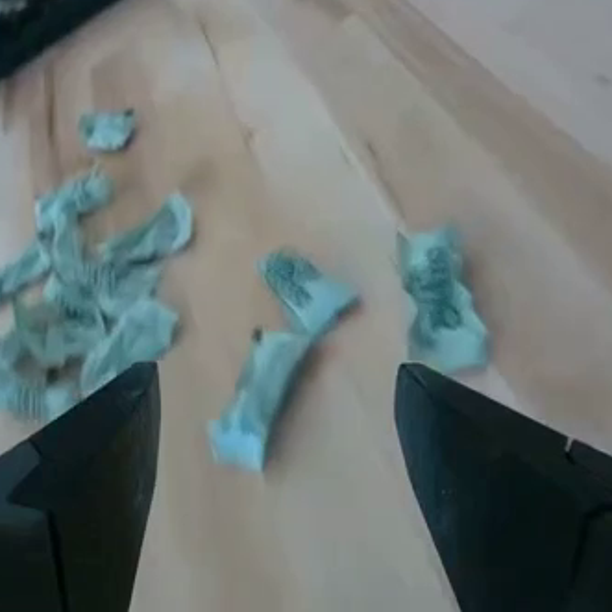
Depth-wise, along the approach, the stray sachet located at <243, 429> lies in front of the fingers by 4 inches.
